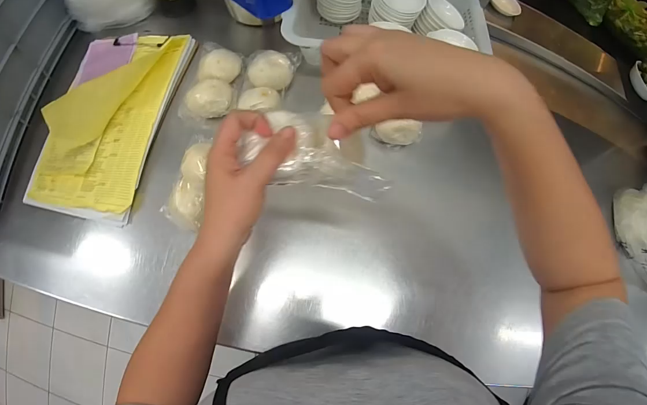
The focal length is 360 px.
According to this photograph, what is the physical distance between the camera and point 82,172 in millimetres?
454

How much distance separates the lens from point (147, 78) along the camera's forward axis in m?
0.512

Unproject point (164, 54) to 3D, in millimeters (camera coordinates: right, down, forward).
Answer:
(-259, -259, 522)

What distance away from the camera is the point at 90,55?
1.672 feet

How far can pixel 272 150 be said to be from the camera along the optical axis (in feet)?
0.931

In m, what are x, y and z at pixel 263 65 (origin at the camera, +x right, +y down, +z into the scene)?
(-0.083, -0.200, 0.485)

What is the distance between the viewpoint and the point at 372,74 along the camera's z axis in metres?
0.210

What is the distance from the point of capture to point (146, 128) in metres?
0.471

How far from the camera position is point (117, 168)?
1.497ft

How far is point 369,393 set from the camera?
0.667 ft

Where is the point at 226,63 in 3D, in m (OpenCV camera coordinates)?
(-0.139, -0.210, 0.485)

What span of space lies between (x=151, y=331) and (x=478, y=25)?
2.070 feet

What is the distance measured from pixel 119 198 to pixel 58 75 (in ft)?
1.183

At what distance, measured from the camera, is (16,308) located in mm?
1140
